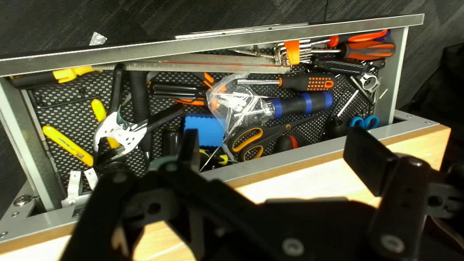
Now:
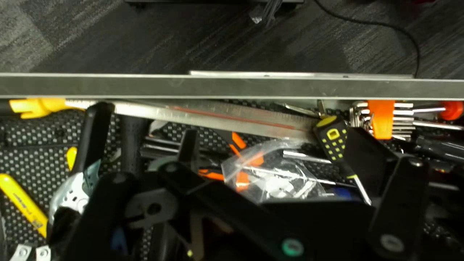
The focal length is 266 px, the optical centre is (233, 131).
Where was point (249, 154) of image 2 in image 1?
[218, 86]
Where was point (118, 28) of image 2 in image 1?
out of view
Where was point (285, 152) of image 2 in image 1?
[238, 81]
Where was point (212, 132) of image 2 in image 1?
[189, 74]
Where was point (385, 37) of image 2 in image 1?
out of view
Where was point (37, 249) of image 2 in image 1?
[85, 172]
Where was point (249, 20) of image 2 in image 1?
out of view
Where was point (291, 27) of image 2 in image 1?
out of view
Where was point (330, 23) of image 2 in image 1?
out of view
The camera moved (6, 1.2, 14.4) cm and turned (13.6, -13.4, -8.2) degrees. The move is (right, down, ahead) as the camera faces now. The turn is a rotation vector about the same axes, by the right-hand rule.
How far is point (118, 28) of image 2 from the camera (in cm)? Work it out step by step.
Match in image 1: out of view, so can't triangulate
Estimated depth ~ 84.4 cm
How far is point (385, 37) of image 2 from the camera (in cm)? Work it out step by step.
Match in image 1: out of view, so can't triangulate
Estimated depth ~ 90.0 cm
